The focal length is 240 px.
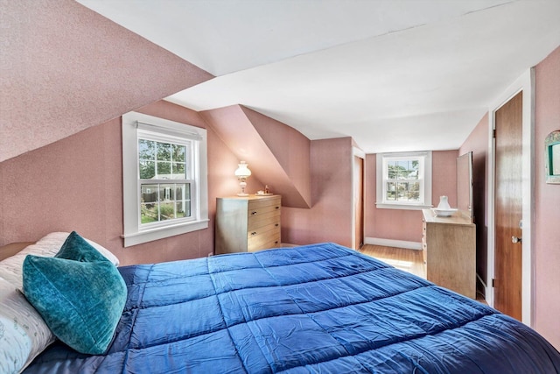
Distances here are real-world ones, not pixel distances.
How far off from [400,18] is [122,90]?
1.49 meters

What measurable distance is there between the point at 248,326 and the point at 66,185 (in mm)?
1835

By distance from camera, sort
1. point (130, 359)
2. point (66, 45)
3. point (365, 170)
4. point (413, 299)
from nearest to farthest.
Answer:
point (130, 359) → point (66, 45) → point (413, 299) → point (365, 170)

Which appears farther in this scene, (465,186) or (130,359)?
(465,186)

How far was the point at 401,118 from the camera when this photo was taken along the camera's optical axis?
2.99 metres

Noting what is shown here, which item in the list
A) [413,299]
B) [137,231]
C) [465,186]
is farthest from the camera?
[465,186]

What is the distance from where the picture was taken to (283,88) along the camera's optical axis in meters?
2.21

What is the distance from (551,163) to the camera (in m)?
1.40

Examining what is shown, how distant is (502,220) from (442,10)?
203 cm

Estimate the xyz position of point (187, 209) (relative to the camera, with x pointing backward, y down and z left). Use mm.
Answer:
(-3029, 288, 1167)

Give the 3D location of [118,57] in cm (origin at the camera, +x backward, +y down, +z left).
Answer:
(-118, -64, 80)

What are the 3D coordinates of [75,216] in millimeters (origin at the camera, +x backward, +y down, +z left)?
(-1910, 237, 1629)

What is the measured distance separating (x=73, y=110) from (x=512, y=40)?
8.03 ft

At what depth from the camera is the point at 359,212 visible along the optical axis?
15.2ft

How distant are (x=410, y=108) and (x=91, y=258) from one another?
9.88ft

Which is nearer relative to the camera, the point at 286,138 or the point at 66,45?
the point at 66,45

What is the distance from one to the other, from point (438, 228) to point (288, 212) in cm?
250

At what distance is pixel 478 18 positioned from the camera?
3.95 feet

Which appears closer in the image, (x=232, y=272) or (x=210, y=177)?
(x=232, y=272)

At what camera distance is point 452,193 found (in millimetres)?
4254

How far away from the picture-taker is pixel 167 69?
142 cm

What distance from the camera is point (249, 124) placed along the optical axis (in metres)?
2.91

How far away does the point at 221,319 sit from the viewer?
1.06m
